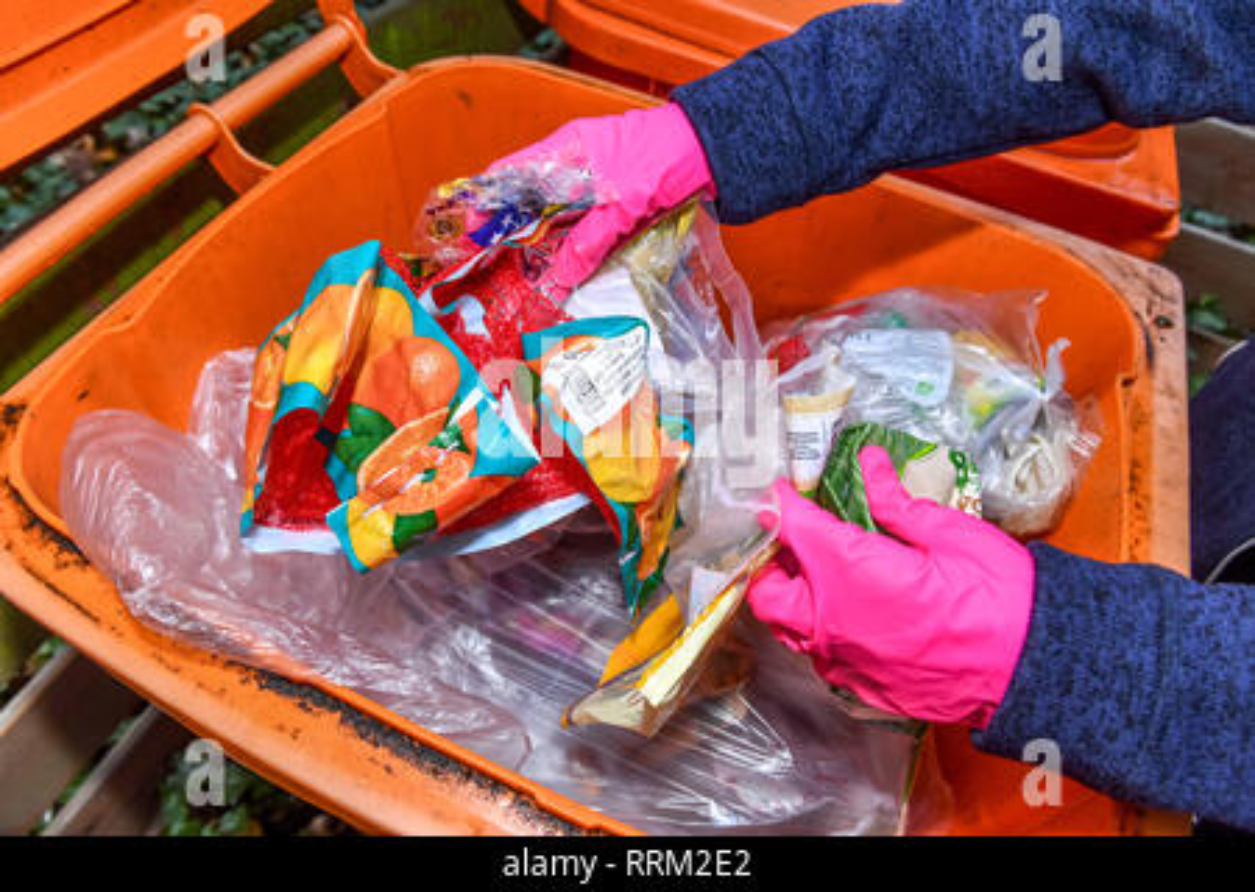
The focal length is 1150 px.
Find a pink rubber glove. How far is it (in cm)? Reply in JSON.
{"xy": [899, 600], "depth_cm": 54.5}
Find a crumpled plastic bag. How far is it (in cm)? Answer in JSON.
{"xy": [472, 645], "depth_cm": 72.4}
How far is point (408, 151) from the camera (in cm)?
81.7
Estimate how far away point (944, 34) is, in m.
0.629
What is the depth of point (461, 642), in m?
0.722
